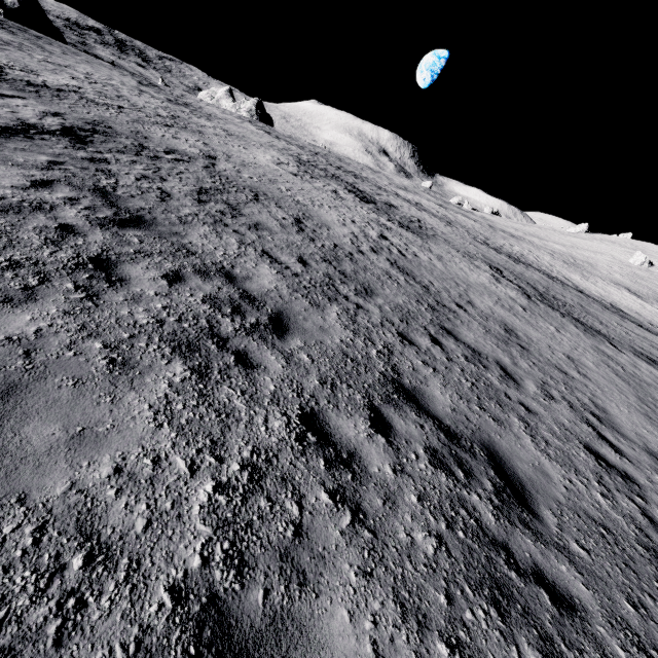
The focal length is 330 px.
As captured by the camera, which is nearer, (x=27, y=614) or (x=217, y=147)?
(x=27, y=614)

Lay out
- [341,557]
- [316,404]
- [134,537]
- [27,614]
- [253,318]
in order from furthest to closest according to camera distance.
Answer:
[253,318]
[316,404]
[341,557]
[134,537]
[27,614]

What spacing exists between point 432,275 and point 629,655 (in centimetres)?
1219

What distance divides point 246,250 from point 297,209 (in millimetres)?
7394

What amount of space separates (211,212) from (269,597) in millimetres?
9694

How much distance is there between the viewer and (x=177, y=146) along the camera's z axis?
16.4m

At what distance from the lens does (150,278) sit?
5262mm

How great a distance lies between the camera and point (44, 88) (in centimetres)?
1602

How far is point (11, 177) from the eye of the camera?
6469 mm

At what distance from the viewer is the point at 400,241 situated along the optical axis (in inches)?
699

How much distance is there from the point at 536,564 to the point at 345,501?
2.16 metres

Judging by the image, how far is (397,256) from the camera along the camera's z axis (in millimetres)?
14297

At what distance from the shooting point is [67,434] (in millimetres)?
2613

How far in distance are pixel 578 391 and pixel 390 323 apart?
5623 millimetres

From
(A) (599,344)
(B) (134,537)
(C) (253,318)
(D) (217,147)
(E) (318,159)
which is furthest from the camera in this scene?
(E) (318,159)

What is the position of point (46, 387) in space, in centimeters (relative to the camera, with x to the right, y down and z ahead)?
(-249, 51, 290)

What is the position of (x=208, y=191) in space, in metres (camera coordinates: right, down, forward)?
(-4.25, -4.83, 11.59)

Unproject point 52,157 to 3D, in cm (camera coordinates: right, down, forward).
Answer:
(-715, -443, 852)

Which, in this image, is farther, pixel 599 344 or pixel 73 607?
pixel 599 344

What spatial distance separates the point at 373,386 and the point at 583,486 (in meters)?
3.61

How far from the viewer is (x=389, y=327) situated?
297 inches

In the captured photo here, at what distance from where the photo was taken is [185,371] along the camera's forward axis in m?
3.76

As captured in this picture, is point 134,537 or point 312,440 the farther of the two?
point 312,440
